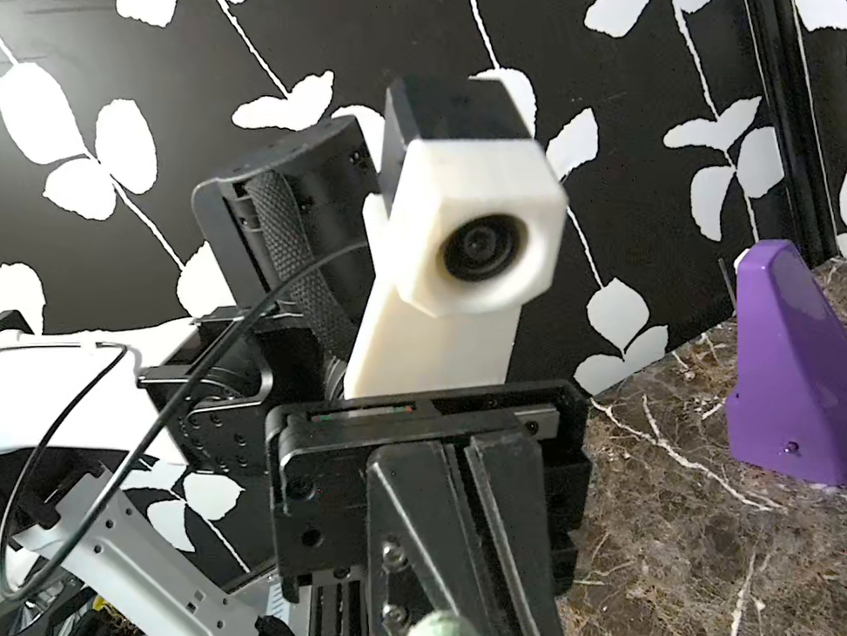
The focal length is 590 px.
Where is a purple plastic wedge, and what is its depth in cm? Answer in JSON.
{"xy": [806, 413], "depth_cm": 49.0}
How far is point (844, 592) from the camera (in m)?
0.443
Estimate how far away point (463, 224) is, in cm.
12.0
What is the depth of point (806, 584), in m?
0.461
